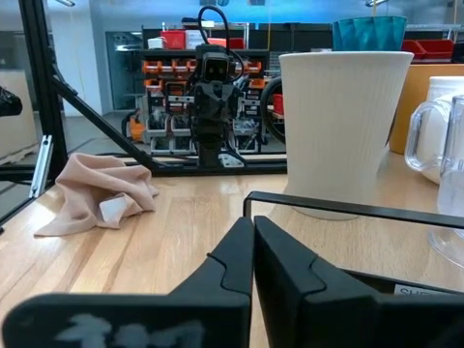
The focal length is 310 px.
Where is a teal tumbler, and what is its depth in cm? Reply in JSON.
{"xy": [368, 33], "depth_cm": 37.6}
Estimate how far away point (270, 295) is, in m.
0.080
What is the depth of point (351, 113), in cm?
18.3
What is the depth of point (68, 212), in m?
0.515
